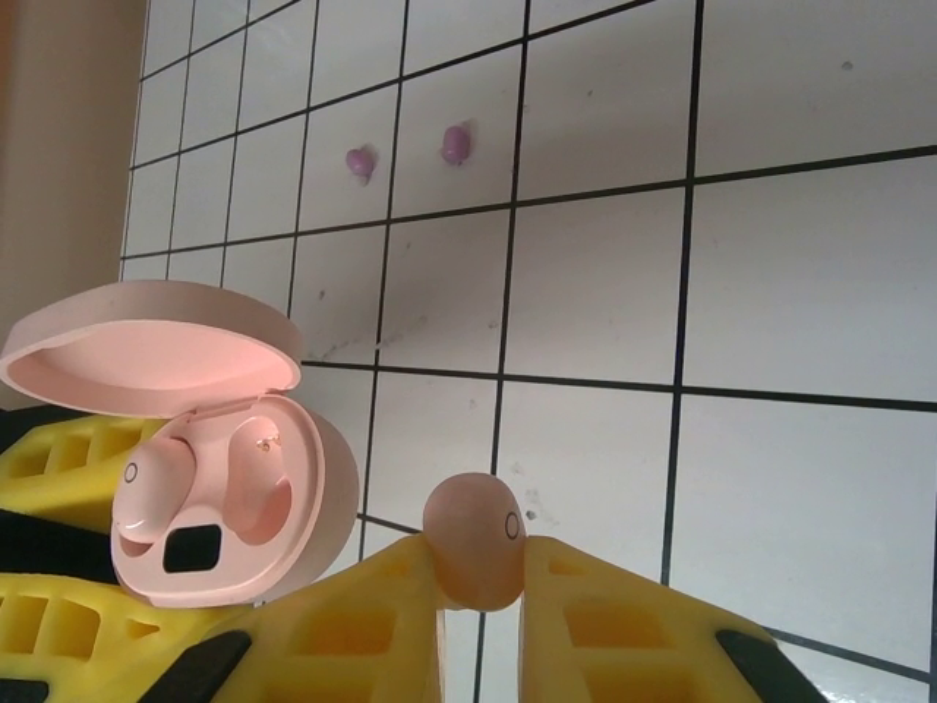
**Question:** In a top-to-bottom list of what's in the photo, would the lid be placed ahead of the earbud at (157, 479)?
**Answer:** Yes.

**Question:** If someone said the camera shows the lid on the gripper's right, would you disagree or agree?
**Answer:** Disagree.

**Question:** Taking the lid as zero, is the gripper's sideways error toward the camera's left or right?
**Answer:** Right.

